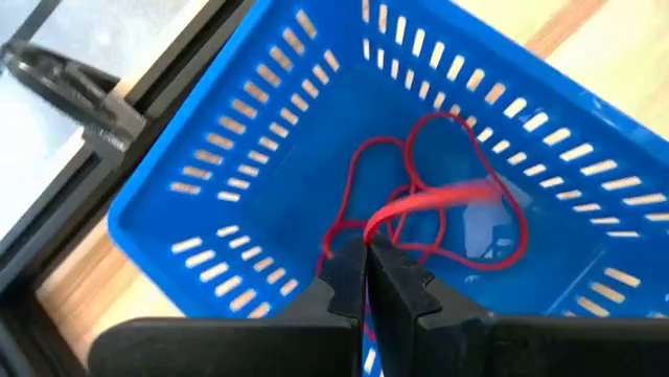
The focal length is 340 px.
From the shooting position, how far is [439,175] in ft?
0.453

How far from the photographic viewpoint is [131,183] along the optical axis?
10.4 cm

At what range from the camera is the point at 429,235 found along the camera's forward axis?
139mm

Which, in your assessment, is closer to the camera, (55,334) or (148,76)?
(148,76)

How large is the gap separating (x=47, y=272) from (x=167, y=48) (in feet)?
0.443

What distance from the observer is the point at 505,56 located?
0.083 meters

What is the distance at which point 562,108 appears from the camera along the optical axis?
0.084 m

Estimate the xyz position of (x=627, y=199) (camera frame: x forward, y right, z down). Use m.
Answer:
(0.100, 0.087, 0.002)

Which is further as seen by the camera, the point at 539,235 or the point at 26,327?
the point at 26,327

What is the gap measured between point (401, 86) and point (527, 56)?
0.059 meters

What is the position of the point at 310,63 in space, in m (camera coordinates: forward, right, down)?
(0.126, -0.010, -0.048)

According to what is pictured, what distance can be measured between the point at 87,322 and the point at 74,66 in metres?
0.127

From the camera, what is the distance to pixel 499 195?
133 mm

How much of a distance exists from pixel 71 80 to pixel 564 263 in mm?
216

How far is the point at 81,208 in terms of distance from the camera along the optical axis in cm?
15.6

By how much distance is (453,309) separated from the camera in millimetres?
61

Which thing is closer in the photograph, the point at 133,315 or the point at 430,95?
the point at 430,95
